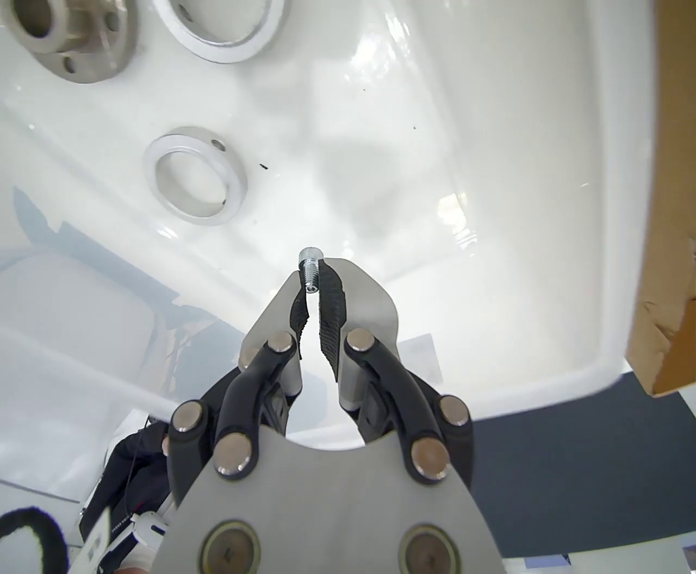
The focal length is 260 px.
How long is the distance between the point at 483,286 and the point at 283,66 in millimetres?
189

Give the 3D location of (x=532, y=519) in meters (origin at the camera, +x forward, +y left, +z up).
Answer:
(0.475, -0.401, -0.492)

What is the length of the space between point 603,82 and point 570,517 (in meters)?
0.724

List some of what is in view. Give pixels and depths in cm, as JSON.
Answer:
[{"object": "small silver threaded bolt", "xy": [311, 269], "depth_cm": 12.7}]

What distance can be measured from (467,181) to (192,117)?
14.5 cm

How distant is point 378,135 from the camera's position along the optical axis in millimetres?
127

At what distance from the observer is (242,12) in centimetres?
9.5

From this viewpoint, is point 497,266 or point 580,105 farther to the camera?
point 497,266

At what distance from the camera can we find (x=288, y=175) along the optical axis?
14.3 cm

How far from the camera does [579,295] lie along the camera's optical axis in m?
0.200

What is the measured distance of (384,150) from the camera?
0.433 feet

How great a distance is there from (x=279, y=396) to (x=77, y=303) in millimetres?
267

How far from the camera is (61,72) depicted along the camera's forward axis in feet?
0.331

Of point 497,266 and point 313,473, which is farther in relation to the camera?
point 497,266

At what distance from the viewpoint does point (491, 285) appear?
196 mm

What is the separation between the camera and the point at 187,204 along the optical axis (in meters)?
0.151

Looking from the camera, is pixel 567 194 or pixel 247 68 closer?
pixel 247 68

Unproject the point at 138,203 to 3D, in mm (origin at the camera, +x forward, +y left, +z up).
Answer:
(158, 121, 45)
